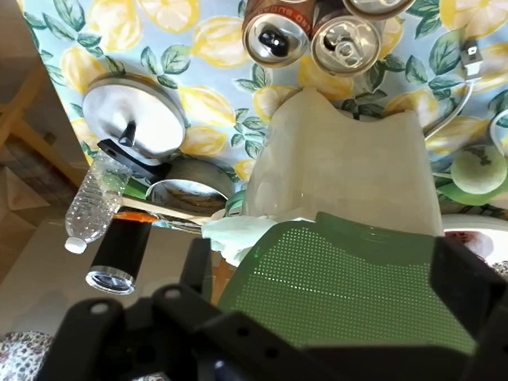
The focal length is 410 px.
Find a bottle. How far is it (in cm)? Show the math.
Location: (94, 207)
Opposite edges: (75, 196), (113, 214)
Span in the image = sqrt((113 - 75)^2 + (214 - 196)^2) = 42 px
Real span: about 6.5 cm
Distance = focal length * real span / span in the image = 410 * 6.5 / 42 = 63.5 cm
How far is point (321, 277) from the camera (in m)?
0.34
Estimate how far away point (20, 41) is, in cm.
157.4
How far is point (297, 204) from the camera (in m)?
0.40
